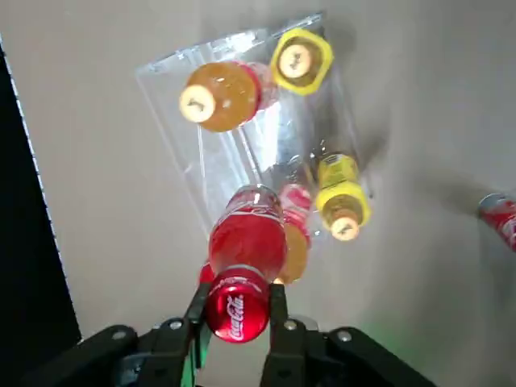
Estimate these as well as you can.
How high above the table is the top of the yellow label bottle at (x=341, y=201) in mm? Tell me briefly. Its top is 221 mm up.
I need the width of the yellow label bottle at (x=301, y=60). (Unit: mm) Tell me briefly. Roughly 59 mm.
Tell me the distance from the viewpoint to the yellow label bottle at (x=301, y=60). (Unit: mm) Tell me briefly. The depth is 288 mm.
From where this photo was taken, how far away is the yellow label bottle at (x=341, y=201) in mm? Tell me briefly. It's roughly 370 mm from the lens.
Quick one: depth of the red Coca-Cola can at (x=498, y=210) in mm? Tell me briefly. About 470 mm from the camera.
